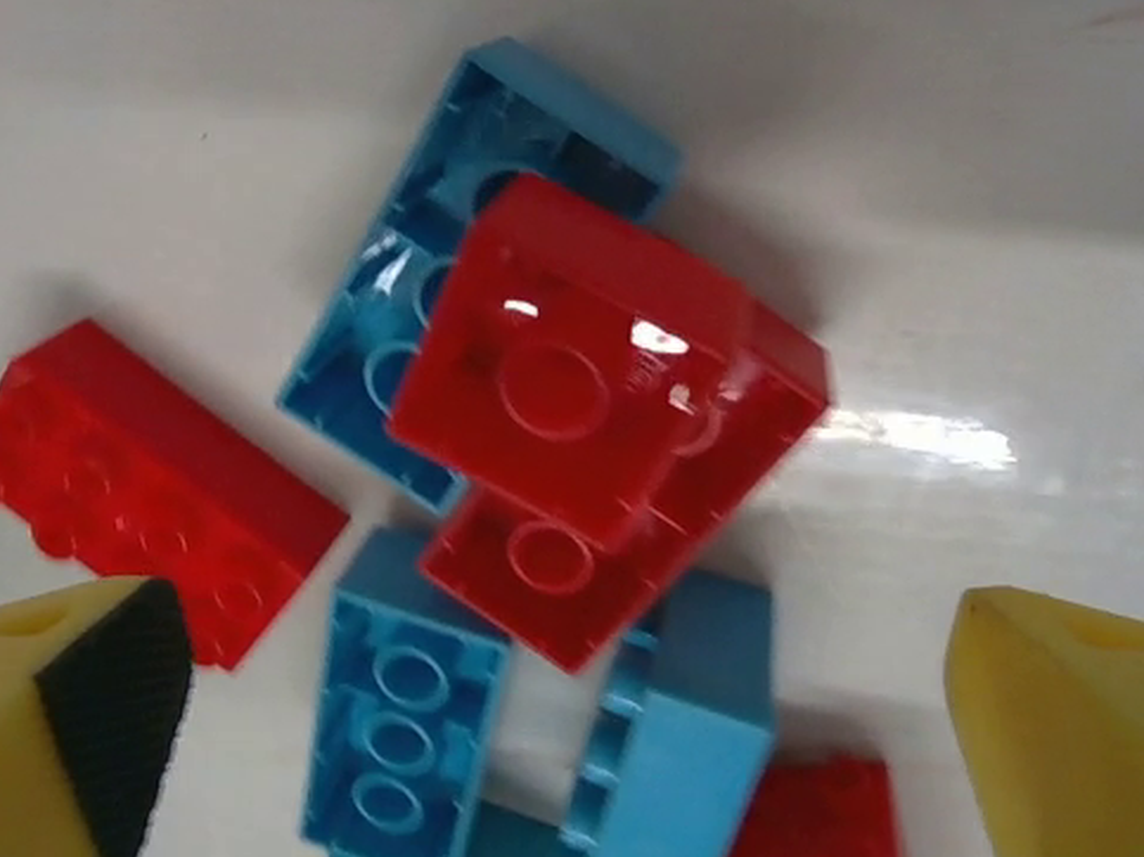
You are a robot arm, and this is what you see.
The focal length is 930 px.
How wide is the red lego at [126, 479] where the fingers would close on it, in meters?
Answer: roughly 0.035 meters
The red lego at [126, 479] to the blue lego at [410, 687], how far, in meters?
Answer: roughly 0.061 meters
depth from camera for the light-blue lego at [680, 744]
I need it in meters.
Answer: roughly 0.139 meters
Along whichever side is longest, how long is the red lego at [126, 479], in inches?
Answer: roughly 2.4 inches
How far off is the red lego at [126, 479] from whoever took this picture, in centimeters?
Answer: roughly 16.1 centimeters
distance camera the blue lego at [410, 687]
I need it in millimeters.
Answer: roughly 161 millimeters
